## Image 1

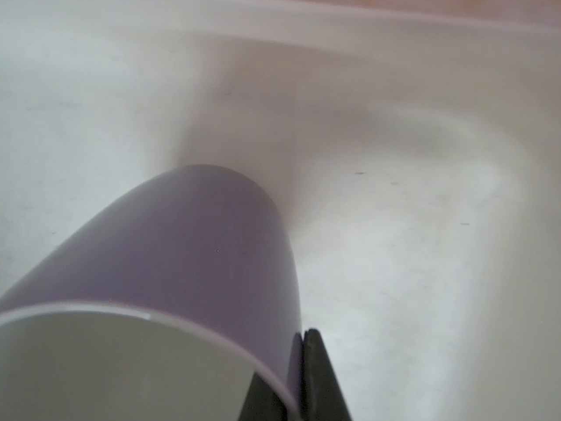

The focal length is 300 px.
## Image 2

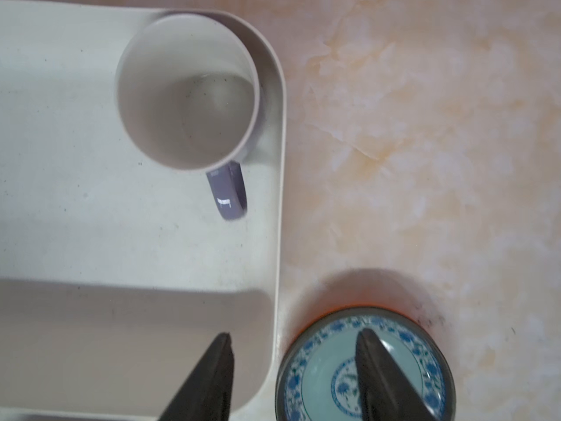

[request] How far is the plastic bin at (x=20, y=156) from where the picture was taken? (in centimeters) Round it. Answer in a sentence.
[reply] It's about 27 cm away.
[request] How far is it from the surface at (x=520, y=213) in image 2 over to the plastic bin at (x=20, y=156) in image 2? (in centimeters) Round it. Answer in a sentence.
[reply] I get 45 cm.
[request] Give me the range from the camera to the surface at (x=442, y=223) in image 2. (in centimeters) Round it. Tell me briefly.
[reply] About 26 cm from the camera.
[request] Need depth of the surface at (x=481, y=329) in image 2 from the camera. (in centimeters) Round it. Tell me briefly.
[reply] 28 cm.
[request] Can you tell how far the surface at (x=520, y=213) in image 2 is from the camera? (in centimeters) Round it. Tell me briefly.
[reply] Depth: 26 cm.
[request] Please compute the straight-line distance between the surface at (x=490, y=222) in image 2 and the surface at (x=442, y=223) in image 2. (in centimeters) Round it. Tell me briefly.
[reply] Close to 4 cm.
